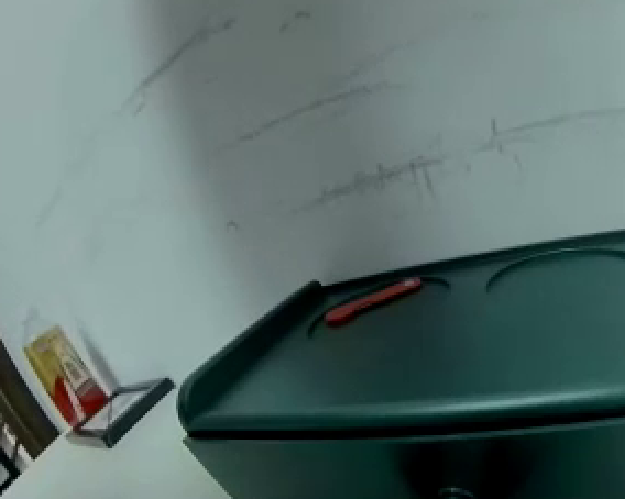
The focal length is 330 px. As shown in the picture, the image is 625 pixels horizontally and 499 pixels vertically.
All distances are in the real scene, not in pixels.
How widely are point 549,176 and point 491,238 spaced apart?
0.170ft

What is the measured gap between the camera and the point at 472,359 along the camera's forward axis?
103 mm

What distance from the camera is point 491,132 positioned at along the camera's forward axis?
17.8 cm

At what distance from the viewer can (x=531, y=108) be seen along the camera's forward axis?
0.534ft

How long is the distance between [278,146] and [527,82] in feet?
0.542

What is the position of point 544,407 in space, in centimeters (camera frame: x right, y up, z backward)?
(5.8, -4.0, -6.4)

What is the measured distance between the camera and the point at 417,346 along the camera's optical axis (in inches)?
4.91

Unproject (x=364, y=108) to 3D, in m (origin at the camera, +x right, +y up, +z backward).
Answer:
(0.028, 0.089, -0.216)

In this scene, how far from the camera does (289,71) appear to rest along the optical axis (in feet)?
0.774

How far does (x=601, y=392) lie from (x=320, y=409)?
90 mm

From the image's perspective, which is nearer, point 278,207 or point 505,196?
point 505,196

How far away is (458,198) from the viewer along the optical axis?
0.644 feet

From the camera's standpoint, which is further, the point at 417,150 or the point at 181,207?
the point at 181,207

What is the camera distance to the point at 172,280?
0.356 meters

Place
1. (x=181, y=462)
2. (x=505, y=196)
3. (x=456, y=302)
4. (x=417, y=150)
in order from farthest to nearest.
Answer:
(x=181, y=462) > (x=417, y=150) > (x=505, y=196) > (x=456, y=302)

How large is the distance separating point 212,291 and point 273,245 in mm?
91

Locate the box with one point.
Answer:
(522, 385)

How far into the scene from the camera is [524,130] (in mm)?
167
